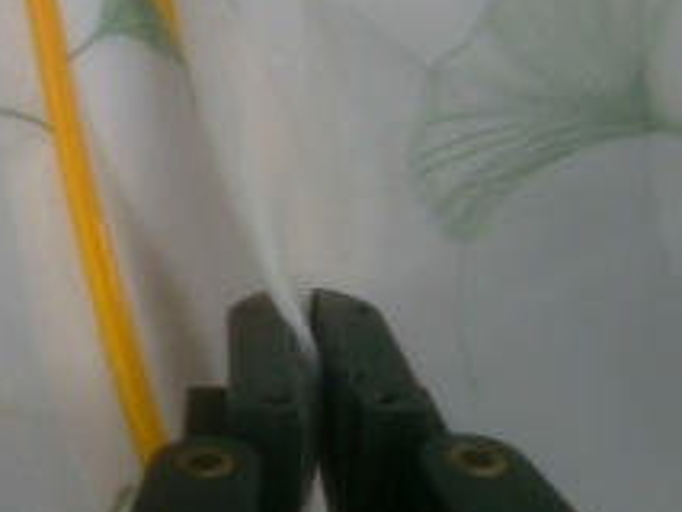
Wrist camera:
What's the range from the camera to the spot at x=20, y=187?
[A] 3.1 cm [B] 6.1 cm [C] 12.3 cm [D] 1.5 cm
[C]

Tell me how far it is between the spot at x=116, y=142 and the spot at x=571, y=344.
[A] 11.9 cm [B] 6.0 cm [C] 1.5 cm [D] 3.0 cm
[A]

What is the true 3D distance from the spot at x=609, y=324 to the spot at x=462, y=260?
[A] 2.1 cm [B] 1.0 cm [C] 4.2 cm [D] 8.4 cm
[C]

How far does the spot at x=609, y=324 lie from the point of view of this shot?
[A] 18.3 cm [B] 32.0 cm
[A]

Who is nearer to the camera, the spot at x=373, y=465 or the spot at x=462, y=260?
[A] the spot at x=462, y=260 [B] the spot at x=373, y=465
[B]

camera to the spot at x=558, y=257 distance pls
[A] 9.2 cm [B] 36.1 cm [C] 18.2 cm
[C]

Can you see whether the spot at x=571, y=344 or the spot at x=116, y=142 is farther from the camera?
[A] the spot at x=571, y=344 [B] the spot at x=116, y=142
[A]

